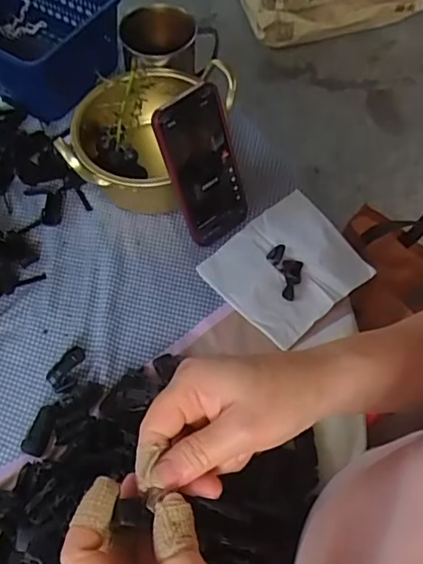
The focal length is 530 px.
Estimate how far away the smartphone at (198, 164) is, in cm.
56.3
